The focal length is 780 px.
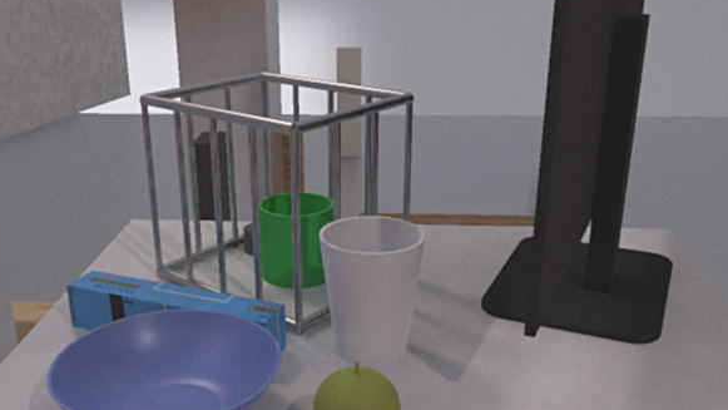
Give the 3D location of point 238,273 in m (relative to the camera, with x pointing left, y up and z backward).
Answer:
(0.141, -0.077, -0.873)

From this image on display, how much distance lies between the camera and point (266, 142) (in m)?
0.95

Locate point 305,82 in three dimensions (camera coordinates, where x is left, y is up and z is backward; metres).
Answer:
(0.066, 0.137, -0.881)

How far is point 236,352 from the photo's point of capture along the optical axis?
0.66 m

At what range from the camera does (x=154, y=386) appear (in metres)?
0.64

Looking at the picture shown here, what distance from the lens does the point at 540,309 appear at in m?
0.57

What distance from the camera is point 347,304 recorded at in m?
0.66

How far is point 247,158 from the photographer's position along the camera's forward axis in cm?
292.1

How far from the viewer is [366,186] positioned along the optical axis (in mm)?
866

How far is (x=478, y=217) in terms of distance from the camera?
89.67 inches

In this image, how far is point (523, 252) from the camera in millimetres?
913

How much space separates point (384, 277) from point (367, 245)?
8.2 cm

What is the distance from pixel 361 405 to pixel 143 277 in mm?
406

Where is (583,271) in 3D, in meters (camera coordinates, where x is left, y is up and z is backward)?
(-0.238, -0.072, -0.863)

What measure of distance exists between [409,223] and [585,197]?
16.8 centimetres
